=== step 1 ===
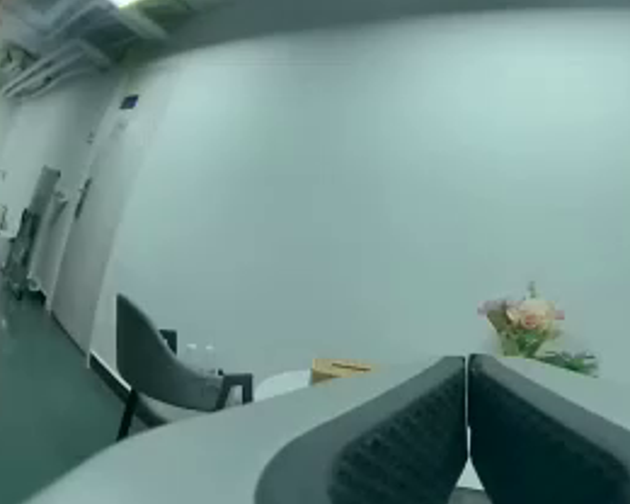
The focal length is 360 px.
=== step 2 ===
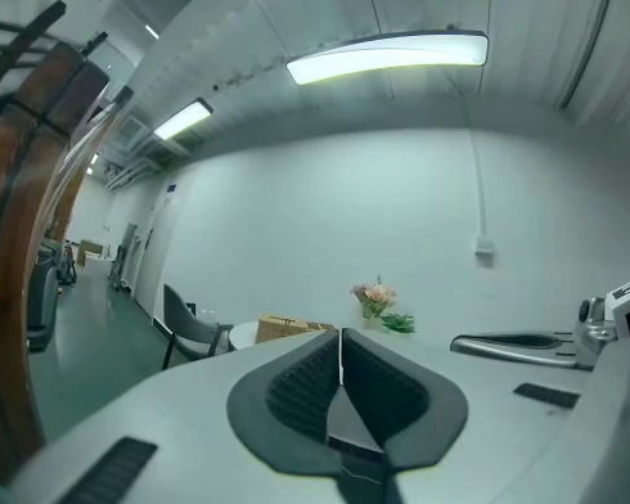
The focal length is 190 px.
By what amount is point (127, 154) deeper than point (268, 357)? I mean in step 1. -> Close to 4.2 ft.
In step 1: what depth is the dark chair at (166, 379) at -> Looks like 4.0 ft.
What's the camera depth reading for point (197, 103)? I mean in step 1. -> 7.9 ft or so.
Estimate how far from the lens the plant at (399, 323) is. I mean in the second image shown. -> I'd say 2.9 ft.
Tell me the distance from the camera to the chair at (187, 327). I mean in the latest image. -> Approximately 3.4 ft.
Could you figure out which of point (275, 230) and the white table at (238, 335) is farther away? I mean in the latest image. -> It's point (275, 230).
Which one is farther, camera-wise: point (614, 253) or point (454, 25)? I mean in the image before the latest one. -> Point (454, 25) is farther.
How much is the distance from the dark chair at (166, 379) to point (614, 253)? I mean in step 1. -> Roughly 4.7 ft.
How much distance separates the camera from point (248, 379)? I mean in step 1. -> Point (248, 379) sits about 4.3 ft away.
